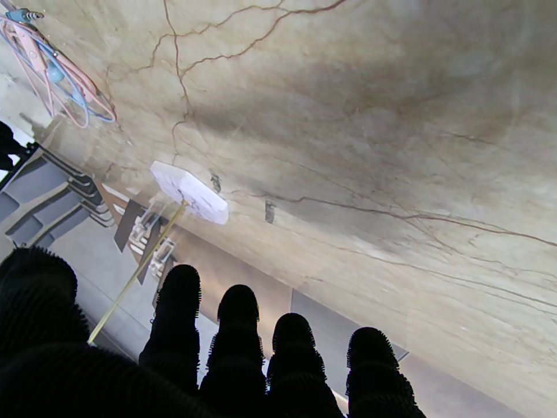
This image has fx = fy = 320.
The camera is separated from the spot at (470, 201) by thirteen centimetres.
Seen from the camera, the spot at (279, 283) lies at a depth of sixty centimetres.
From the lens, the spot at (288, 65) is about twelve centimetres away.
